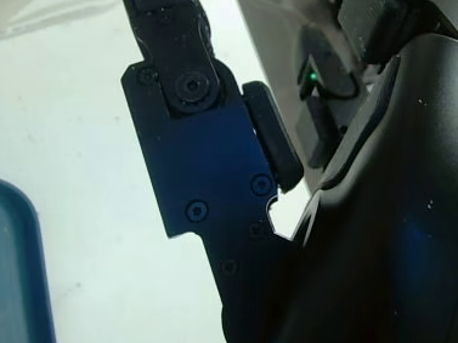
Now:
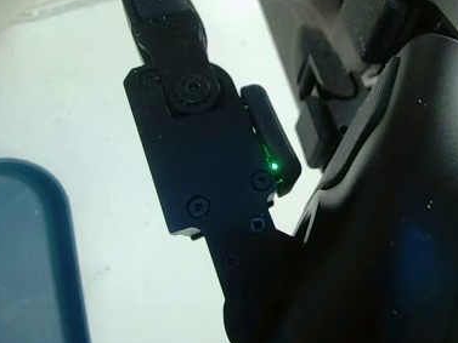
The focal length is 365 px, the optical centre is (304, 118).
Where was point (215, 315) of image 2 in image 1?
[192, 330]
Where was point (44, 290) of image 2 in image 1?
[11, 307]
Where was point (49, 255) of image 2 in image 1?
[17, 272]
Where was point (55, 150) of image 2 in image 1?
[26, 167]
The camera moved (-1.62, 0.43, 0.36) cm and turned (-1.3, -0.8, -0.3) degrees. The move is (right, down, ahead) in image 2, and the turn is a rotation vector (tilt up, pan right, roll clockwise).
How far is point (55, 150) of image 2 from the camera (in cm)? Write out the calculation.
Match in image 1: (26, 167)
Lens distortion: small
Corrected for the turn = (26, 167) rotated by (1.3, 0.8, 0.3) degrees = (34, 157)
Parallax in x = 34 - 55 = -21 px
Pixels from centre = 34 - 304 = -270 px
Depth = (focal length × move right - pixels from centre × move ahead) / parallax = (365 × (-1.62) - (-270) × 0.36) / (-21) = (-591.3 - (-97.2)) / (-21) = -494.1 / (-21) = 23.5 cm
